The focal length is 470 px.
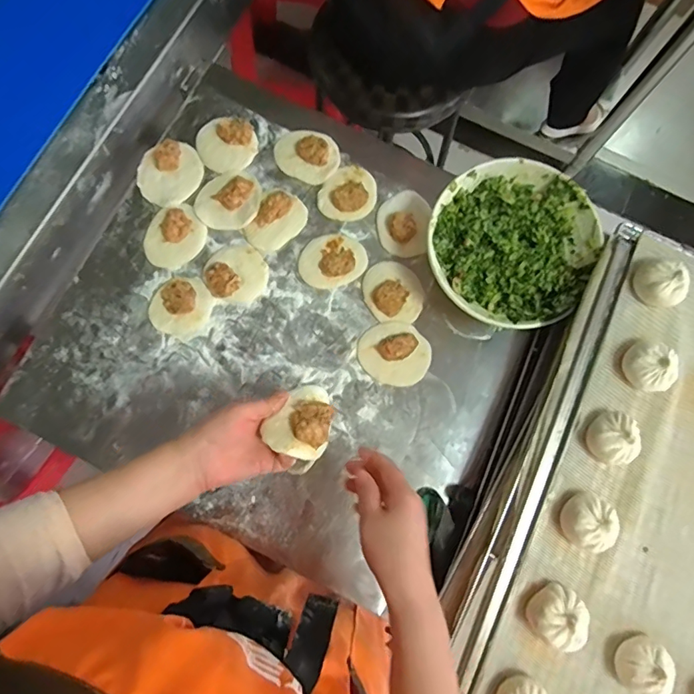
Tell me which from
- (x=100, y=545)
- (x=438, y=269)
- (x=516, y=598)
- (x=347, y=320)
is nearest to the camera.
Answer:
(x=100, y=545)

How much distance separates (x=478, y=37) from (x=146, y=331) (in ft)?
2.294

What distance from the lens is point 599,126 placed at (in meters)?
1.276

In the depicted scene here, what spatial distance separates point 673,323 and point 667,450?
14.9 cm

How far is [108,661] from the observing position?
25.9 cm

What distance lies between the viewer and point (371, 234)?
27.53 inches

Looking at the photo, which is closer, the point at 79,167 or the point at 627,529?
the point at 627,529

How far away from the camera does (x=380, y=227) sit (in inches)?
27.08

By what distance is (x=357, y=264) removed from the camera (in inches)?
26.79

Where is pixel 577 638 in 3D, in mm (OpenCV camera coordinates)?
(229, 290, 472)

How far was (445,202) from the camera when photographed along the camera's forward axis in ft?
2.027

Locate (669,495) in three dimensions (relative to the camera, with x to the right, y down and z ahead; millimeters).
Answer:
(370, 171, 543)

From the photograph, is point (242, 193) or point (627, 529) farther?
point (242, 193)

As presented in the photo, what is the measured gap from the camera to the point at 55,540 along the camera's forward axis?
1.253 ft

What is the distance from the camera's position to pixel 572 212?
0.630m

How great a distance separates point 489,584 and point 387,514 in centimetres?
18.9

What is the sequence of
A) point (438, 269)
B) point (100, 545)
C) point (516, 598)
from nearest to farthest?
point (100, 545)
point (516, 598)
point (438, 269)

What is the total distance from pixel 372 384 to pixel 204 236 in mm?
324

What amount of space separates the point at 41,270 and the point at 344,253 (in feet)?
1.413

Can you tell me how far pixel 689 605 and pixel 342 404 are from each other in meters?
0.459

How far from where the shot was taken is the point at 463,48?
0.789 metres

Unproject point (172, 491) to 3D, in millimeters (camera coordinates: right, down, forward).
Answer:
(-166, 137, 451)

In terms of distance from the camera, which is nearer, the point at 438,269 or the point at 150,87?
the point at 438,269
